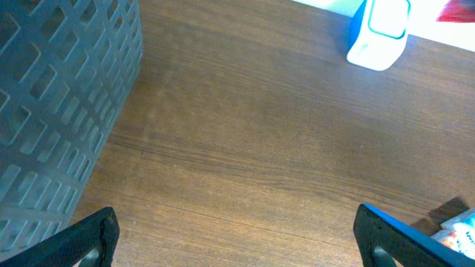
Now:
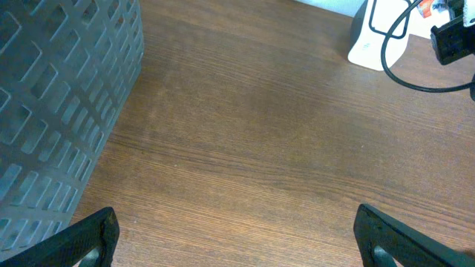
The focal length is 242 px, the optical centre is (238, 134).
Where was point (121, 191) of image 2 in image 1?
[120, 192]
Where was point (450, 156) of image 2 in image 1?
[449, 156]
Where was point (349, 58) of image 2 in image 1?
[348, 59]
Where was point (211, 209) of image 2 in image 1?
[210, 209]
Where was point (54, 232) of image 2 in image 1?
[54, 232]
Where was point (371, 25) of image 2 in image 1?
[370, 26]
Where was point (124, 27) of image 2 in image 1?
[123, 27]
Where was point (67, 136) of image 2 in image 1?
[66, 137]
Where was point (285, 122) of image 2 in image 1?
[284, 122]
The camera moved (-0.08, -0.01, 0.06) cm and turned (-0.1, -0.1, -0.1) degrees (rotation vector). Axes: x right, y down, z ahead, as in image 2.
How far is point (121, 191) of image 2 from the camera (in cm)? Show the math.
In image 1: (120, 192)
Lens distortion: small
Corrected for the turn = (120, 192) rotated by (0.1, 0.1, 0.1) degrees = (120, 191)
Disparity in x = 120 − 121 = -1 px, too small to triangulate
Depth ≈ 33.5 cm
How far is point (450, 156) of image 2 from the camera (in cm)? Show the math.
In image 1: (449, 156)
Lens distortion: small
Corrected for the turn = (449, 156) rotated by (0.1, 0.1, 0.1) degrees = (450, 156)
Disparity in x = 450 − 450 = 0 px, too small to triangulate
Depth ≈ 43.7 cm
